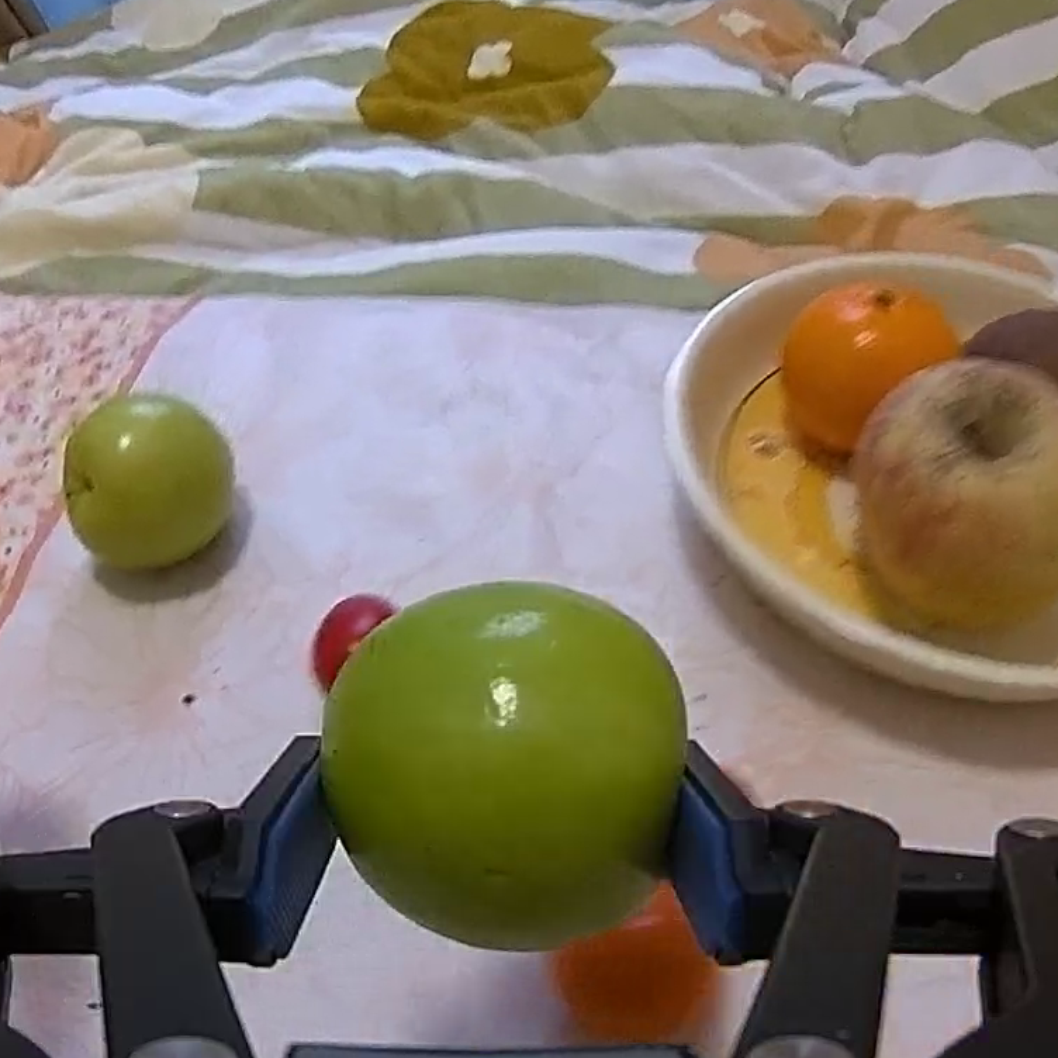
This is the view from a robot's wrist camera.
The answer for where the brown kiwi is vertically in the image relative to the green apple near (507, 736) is up.
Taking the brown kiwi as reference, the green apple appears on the left side in the photo.
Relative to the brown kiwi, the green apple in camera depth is closer.
